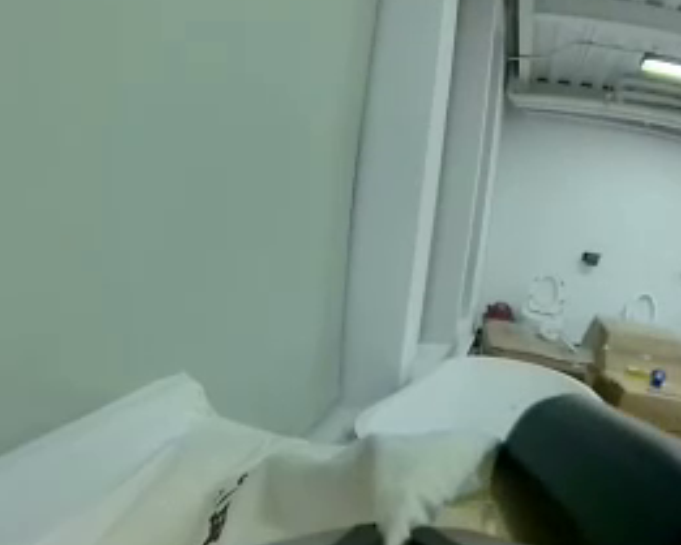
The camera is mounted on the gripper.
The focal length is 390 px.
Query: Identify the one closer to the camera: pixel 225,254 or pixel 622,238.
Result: pixel 225,254
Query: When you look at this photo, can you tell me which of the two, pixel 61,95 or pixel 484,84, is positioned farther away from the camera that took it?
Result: pixel 484,84
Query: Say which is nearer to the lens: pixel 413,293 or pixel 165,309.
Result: pixel 165,309
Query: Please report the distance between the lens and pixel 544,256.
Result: approx. 3.991 m
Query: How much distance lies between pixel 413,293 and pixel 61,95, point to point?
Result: approx. 1.002 m
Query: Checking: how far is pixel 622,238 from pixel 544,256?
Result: approx. 0.895 m
